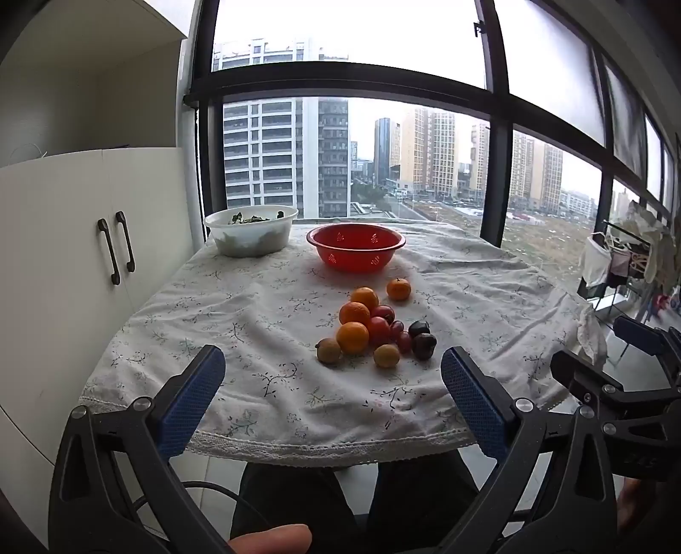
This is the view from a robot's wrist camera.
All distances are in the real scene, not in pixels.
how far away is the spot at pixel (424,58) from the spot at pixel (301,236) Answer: 84.9 centimeters.
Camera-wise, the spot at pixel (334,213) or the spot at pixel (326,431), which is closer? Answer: The spot at pixel (326,431).
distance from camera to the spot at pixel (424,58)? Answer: 71.2 centimeters.
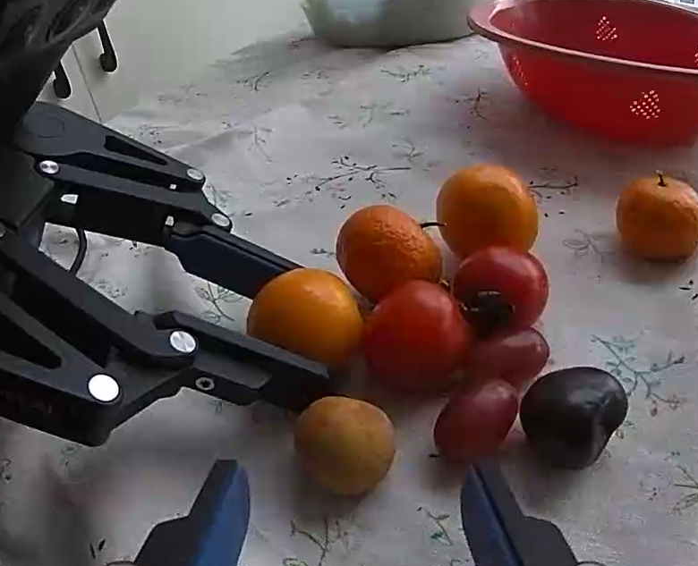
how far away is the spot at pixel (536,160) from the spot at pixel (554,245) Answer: 7.5 centimeters.
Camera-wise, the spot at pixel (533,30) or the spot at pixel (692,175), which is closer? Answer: The spot at pixel (692,175).
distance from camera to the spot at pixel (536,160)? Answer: 27.3 centimeters.
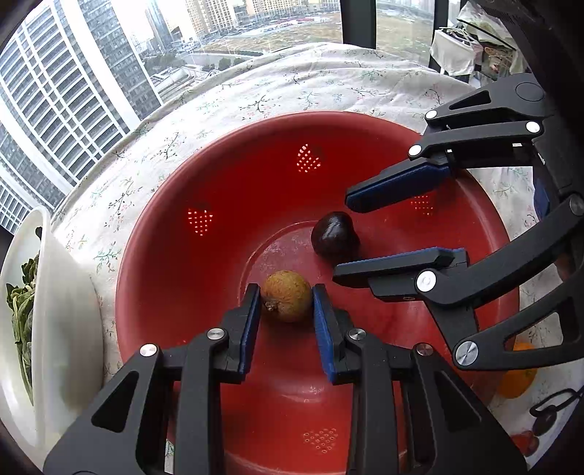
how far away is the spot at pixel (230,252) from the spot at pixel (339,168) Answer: 9.0 centimeters.
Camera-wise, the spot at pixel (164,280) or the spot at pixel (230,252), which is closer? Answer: The spot at pixel (164,280).
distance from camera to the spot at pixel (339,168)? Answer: 13.9 centimeters.
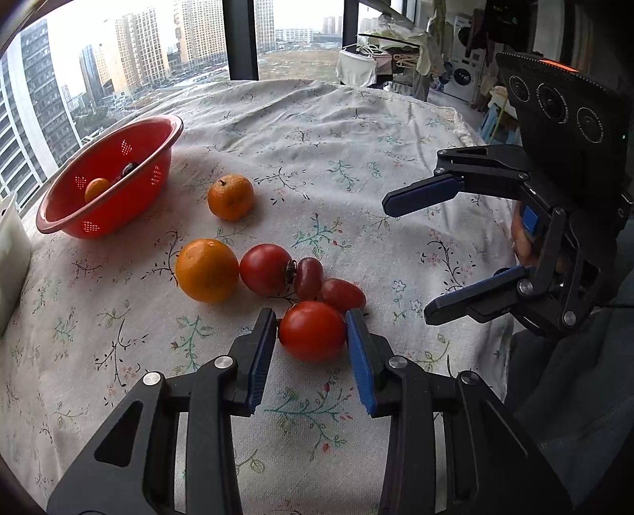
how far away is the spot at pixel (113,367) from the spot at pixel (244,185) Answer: 16.8 centimeters.
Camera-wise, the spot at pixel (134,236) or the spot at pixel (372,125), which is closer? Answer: The spot at pixel (134,236).
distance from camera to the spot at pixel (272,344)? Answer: 10.8 centimeters.
